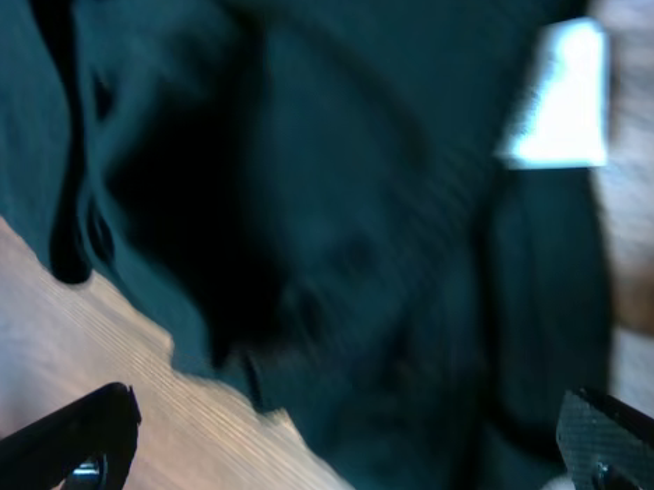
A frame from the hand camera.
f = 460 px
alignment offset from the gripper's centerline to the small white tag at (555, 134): Right: 0.05 m, then up: 0.05 m
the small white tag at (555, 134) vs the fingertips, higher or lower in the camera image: Higher
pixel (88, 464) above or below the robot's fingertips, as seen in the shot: Below
